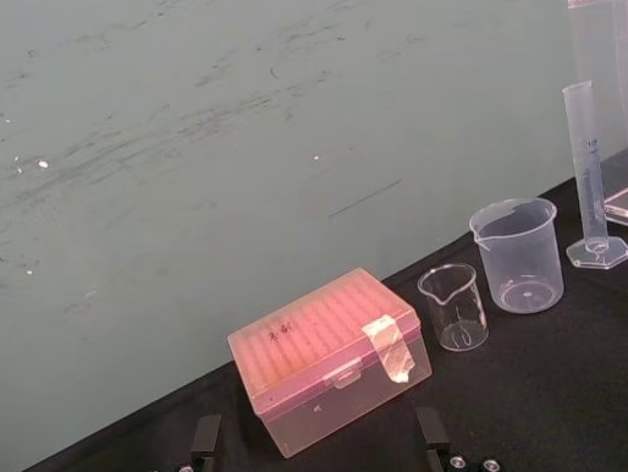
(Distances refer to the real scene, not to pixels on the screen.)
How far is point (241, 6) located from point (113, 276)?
37.8 centimetres.
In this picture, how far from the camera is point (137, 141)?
59.2 centimetres.
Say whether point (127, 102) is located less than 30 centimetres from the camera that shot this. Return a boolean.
False
